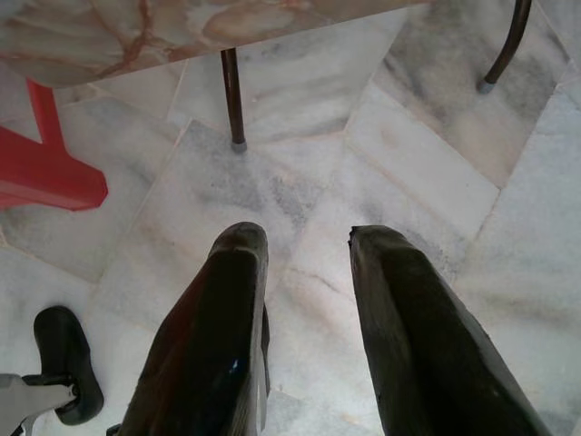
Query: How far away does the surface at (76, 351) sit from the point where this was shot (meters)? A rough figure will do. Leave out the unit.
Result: 0.61
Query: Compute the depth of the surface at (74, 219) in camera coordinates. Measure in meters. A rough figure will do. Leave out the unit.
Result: 0.64
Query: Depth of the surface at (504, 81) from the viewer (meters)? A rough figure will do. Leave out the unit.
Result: 0.70
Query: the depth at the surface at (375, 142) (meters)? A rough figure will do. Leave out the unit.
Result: 0.68
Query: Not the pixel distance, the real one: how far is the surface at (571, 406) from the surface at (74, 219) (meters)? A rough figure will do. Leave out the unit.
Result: 0.97
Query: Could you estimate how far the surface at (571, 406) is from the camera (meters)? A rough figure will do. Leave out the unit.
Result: 0.68
